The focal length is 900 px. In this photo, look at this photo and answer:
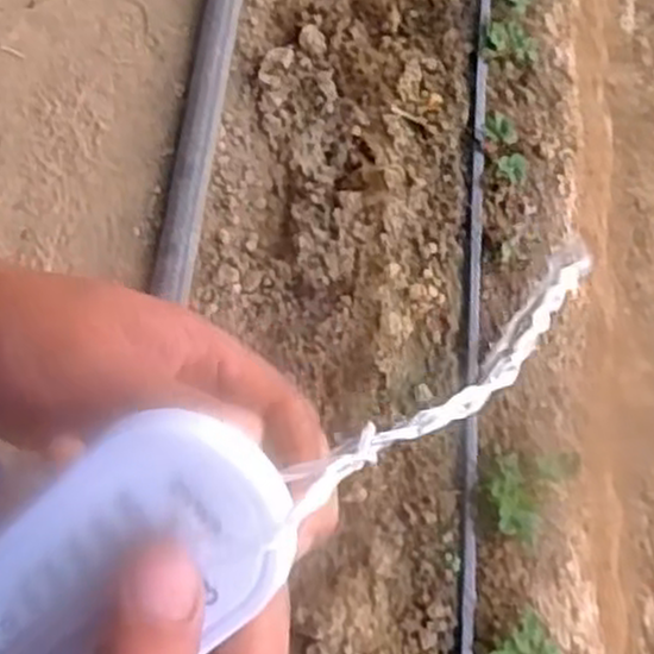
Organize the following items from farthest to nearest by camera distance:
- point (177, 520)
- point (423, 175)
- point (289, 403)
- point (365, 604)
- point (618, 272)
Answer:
point (618, 272) → point (423, 175) → point (365, 604) → point (289, 403) → point (177, 520)

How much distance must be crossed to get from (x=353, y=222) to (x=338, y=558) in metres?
0.558

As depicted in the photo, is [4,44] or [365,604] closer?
[365,604]

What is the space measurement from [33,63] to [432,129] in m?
0.780

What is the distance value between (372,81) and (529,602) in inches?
37.30

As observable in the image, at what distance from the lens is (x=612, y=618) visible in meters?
1.713

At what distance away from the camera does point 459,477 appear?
1.514 m

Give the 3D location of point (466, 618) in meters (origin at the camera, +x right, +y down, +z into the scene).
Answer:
(0.200, 0.430, 1.444)

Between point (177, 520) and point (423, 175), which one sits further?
point (423, 175)

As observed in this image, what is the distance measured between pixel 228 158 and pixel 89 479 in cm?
148.1

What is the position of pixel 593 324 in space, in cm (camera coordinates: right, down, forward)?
(49.2, -1.3, 178.6)

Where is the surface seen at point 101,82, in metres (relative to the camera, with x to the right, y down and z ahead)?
(-0.443, -0.481, 1.697)

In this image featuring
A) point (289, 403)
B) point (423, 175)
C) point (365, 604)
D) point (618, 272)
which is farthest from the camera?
point (618, 272)

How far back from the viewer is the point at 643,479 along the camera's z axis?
194.3 cm

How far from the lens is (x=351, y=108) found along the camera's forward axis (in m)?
1.722

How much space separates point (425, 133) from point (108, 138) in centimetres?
59.0

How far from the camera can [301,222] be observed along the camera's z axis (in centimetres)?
162.7

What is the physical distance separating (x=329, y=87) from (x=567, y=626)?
101.3 cm

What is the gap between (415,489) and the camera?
149.8cm

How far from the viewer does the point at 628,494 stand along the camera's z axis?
1.933 meters

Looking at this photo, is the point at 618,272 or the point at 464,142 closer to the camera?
the point at 464,142

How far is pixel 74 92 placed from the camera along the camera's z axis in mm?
1685

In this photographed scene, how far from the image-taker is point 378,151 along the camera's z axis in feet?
5.411
